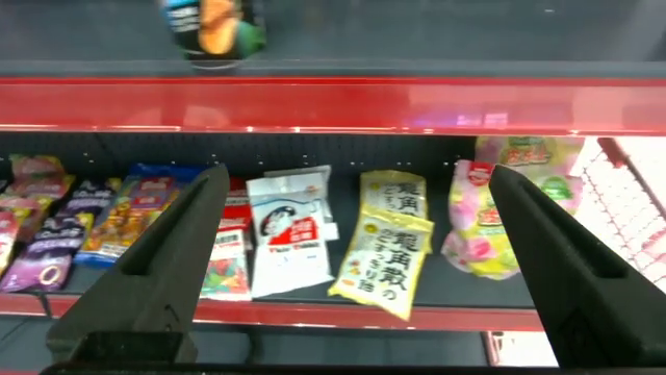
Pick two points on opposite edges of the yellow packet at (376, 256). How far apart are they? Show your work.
Physical size ≈ 12.8 cm
Opposite edges: (348, 248), (420, 271)
Size in the image = sqrt((420 - 348)^2 + (271 - 248)^2) = 76 px
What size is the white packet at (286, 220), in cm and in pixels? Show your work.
Physical size ≈ 21.3 cm
Opposite edges: (283, 177), (292, 289)
Size in the image = sqrt((292 - 283)^2 + (289 - 177)^2) = 112 px
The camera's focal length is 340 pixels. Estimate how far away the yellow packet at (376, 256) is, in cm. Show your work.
Depth = focal length * physical size / size in the image = 340 * 12.8 / 76 = 57.3 cm
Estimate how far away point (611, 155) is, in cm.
50.5
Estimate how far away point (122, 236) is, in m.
0.626
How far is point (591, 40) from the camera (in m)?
0.289
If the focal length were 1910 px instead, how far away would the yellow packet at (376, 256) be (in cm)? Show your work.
Depth = focal length * physical size / size in the image = 1910 * 12.8 / 76 = 321.7 cm
